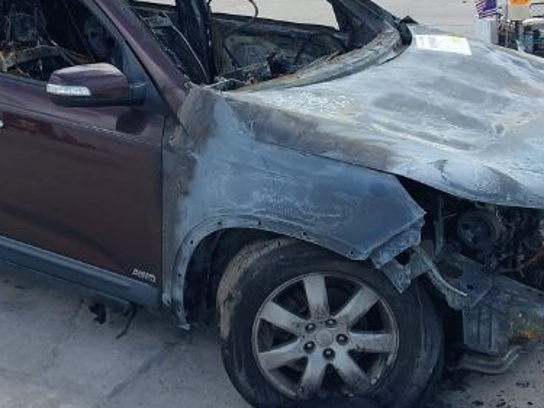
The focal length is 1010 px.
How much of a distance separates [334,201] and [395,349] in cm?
61

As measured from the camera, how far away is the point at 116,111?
4015 mm

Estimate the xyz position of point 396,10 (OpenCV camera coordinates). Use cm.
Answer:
(176, -275, 1450)

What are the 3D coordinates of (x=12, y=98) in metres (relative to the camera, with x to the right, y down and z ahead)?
(-1.13, -0.46, 4.29)

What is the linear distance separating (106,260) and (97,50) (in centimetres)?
127

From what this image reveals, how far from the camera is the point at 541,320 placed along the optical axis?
369 cm

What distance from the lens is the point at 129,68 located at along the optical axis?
4.04 meters

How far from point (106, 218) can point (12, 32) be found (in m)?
1.23

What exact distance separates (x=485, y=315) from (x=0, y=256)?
221cm

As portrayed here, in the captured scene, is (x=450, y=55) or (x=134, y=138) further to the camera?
(x=450, y=55)

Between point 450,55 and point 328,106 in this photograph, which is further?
point 450,55

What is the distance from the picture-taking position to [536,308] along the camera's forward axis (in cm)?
371

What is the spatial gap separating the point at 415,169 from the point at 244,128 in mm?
654

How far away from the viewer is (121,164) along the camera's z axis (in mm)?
4013

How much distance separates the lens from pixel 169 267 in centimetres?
401

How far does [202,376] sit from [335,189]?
118 centimetres

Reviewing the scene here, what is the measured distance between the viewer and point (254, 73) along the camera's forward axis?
4.47m

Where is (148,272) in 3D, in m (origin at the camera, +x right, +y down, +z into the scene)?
(-0.50, 0.28, 4.09)

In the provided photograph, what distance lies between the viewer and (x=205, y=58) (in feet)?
17.9

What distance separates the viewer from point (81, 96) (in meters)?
3.83

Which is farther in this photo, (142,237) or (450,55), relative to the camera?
(450,55)
